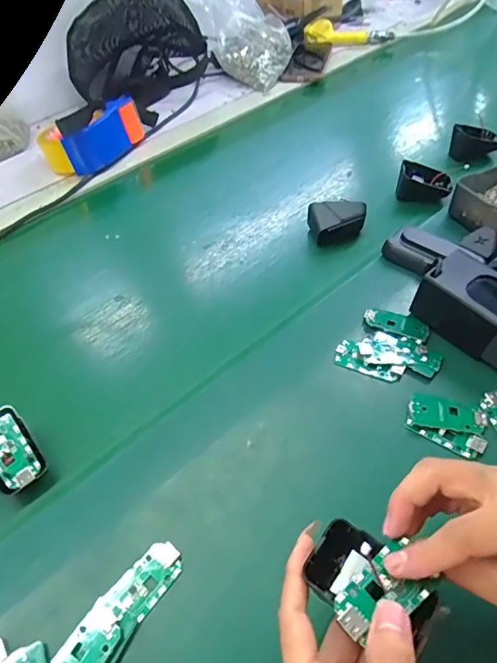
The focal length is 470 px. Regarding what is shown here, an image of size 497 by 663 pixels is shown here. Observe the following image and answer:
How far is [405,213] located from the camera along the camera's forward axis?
0.611m

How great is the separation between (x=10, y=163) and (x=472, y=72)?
1.009 m

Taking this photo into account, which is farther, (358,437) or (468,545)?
(358,437)

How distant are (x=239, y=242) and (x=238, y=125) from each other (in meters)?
0.384

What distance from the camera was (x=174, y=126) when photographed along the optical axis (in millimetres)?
830

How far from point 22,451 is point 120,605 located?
153 millimetres

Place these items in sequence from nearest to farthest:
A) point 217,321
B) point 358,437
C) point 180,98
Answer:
point 358,437
point 217,321
point 180,98

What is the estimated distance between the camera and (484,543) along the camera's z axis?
241mm

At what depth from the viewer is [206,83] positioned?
915mm

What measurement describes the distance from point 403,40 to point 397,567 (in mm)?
1055

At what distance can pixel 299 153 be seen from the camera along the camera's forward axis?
727 mm

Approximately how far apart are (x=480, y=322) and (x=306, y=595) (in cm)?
28.4

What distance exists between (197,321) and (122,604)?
308 millimetres

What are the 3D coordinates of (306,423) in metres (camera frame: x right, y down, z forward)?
(0.051, 0.080, 0.412)

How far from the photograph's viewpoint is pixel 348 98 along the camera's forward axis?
3.635 feet

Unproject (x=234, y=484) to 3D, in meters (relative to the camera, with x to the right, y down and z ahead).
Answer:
(-0.012, 0.124, 0.383)

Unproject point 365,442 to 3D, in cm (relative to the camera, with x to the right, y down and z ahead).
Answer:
(10.0, 9.5, 40.2)

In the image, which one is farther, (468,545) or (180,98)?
(180,98)

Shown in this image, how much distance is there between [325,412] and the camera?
0.419 meters

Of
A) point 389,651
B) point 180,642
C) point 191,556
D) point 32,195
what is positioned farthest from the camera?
point 32,195

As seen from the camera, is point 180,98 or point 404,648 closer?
point 404,648

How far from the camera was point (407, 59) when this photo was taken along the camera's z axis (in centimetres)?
100.6

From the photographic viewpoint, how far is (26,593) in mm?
345
